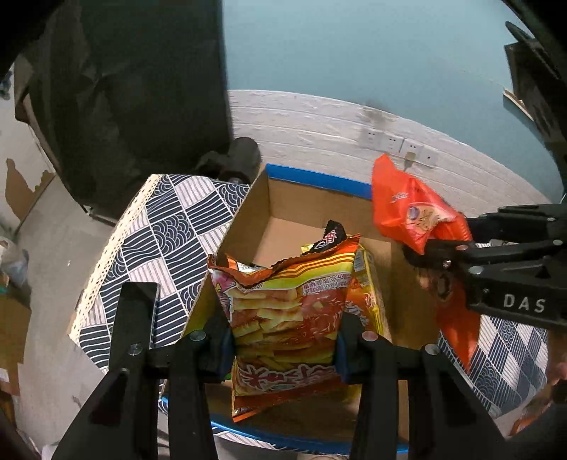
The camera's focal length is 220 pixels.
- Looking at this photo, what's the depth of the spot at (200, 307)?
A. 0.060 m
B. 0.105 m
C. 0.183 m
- C
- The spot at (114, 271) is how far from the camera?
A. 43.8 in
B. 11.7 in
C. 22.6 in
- B
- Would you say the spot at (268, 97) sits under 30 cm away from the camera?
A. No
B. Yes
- A
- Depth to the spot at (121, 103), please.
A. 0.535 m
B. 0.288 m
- B
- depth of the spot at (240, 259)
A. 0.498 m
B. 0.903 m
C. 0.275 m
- C
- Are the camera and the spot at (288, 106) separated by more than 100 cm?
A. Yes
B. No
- B
